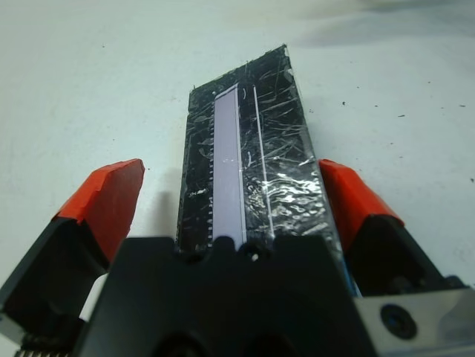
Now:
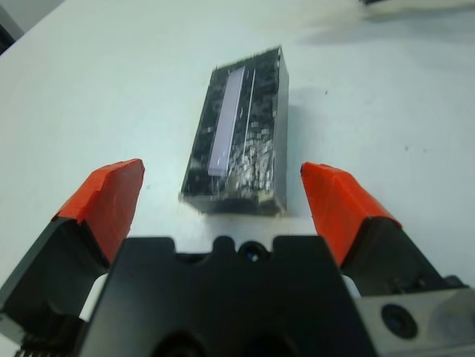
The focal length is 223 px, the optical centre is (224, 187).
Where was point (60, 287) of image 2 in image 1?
on the gripper
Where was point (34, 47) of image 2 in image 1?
out of view
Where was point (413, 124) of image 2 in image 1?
out of view
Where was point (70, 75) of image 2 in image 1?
out of view
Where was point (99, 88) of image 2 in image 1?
out of view
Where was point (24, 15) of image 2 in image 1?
out of view
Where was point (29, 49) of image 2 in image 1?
out of view
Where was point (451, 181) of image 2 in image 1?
out of view
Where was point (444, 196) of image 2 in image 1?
out of view
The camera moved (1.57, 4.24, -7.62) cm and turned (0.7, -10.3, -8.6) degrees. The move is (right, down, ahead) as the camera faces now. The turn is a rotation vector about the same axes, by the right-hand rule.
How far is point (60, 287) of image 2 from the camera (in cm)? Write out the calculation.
Match in image 1: it moves with the camera, so can't triangulate
Depth ≈ 6.5 cm
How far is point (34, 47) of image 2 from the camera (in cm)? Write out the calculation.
Match in image 1: out of view, so can't triangulate
Depth ≈ 41.5 cm
